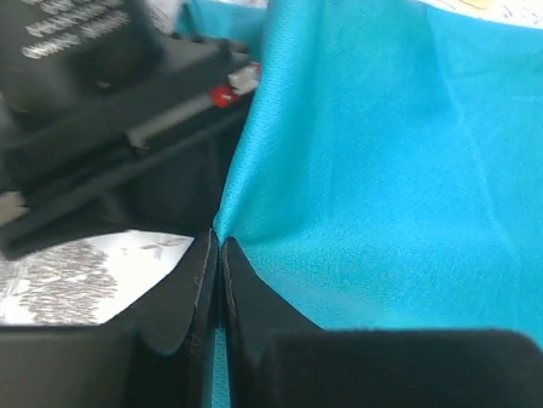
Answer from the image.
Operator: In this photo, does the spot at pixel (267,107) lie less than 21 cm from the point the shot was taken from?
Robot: yes
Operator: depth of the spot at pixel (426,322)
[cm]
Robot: ~21.6 cm
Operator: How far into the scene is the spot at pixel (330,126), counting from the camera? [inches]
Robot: ~7.8 in
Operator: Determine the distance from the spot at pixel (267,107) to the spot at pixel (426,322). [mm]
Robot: ~123 mm
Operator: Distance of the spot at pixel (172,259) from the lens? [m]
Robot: ~0.227 m
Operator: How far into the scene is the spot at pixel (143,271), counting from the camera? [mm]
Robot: ~226 mm
